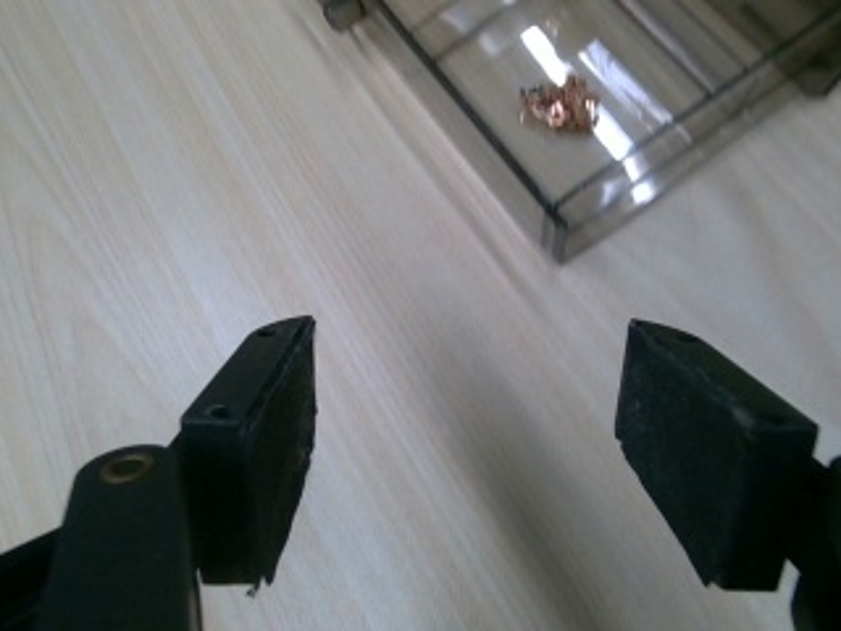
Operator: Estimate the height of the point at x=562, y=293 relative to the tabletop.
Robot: 0.0 centimeters.
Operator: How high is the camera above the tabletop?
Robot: 15.9 centimeters.
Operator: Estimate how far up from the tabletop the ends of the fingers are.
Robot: 4.8 centimeters.
